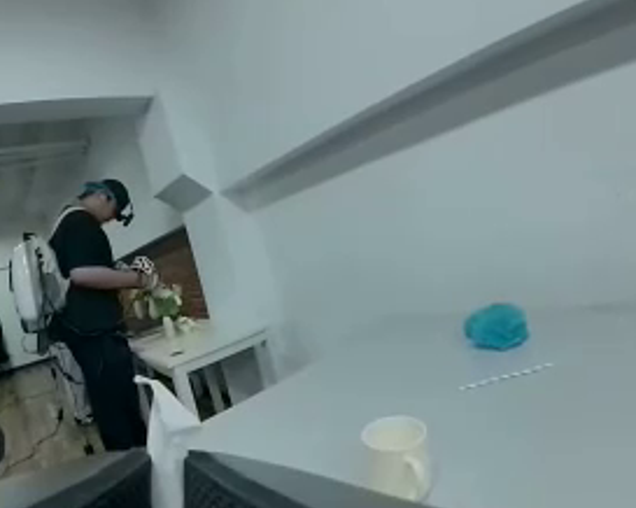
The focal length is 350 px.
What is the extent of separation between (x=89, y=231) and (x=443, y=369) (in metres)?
1.61

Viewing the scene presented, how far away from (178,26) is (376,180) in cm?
142.2

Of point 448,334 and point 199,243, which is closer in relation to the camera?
point 448,334

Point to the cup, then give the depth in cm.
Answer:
(397, 450), 39.9 cm

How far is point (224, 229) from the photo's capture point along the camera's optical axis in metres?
1.81

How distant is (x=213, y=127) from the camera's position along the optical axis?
69.18 inches

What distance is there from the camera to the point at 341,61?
1.24 m

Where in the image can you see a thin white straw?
(509, 376)

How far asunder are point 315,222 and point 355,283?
325mm

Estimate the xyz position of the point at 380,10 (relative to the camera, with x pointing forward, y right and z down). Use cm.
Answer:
(110.1, 25.3, -77.9)

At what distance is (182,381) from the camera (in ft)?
4.20

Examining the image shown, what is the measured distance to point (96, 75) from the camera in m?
1.48

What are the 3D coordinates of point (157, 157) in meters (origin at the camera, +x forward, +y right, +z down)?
(1.826, -0.872, -0.573)

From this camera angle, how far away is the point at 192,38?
1687 mm

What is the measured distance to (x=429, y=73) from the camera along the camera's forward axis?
1.07 m

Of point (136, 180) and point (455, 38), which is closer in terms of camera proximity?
point (455, 38)

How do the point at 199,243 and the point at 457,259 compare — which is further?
the point at 199,243

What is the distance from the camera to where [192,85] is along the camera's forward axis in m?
1.78

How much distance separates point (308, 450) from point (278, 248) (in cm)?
134.9
